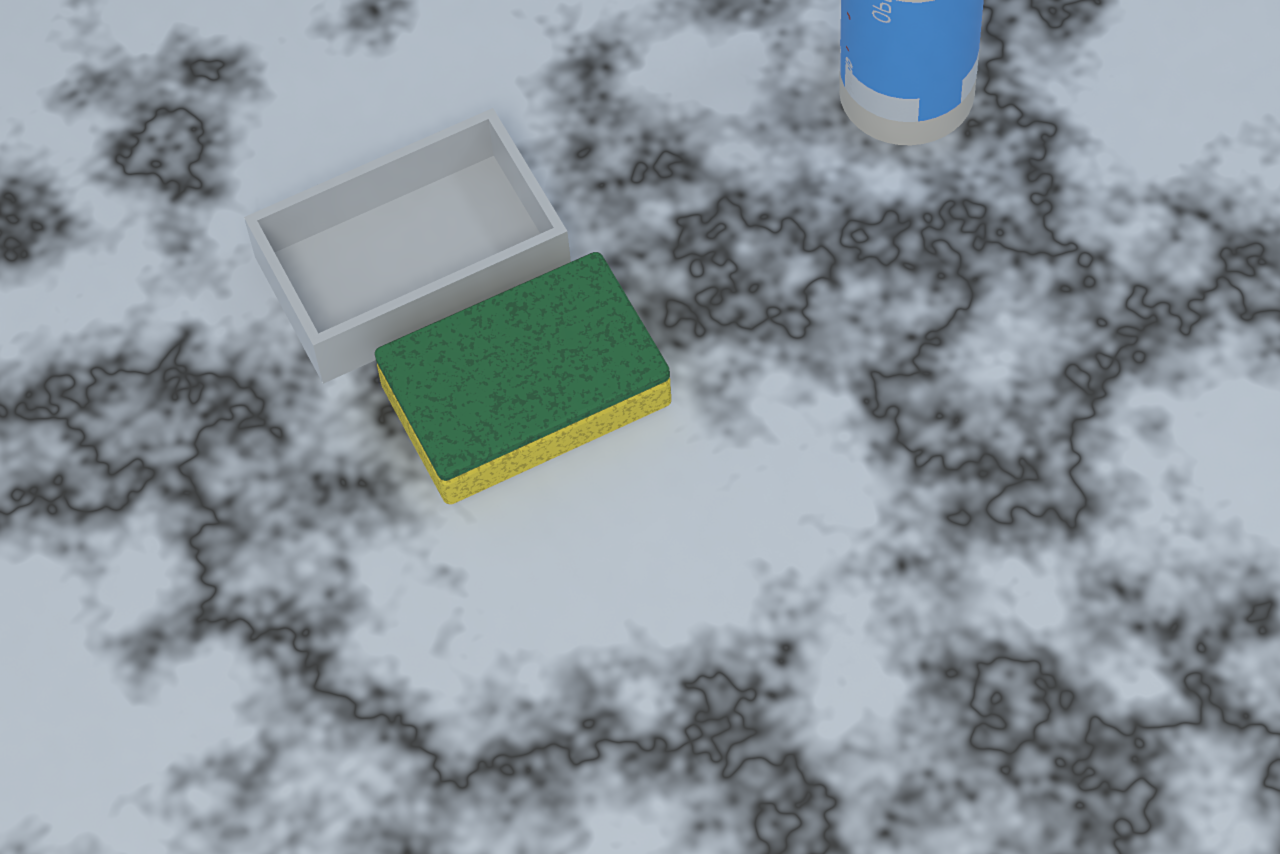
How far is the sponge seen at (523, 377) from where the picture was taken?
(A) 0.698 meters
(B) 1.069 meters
(B) 1.069 meters
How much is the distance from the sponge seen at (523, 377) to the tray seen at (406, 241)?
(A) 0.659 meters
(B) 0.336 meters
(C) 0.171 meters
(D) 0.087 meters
(D) 0.087 meters
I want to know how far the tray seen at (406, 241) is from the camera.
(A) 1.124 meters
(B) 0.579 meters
(A) 1.124 meters
